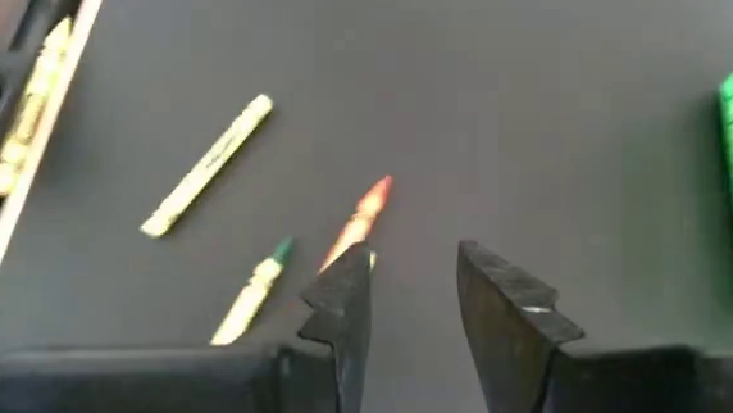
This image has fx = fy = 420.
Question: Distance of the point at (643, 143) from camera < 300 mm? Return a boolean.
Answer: true

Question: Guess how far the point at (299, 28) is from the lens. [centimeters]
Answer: approximately 21.8 cm

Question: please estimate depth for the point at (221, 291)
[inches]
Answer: approximately 7.2 in

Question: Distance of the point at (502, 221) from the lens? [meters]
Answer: approximately 0.198 m

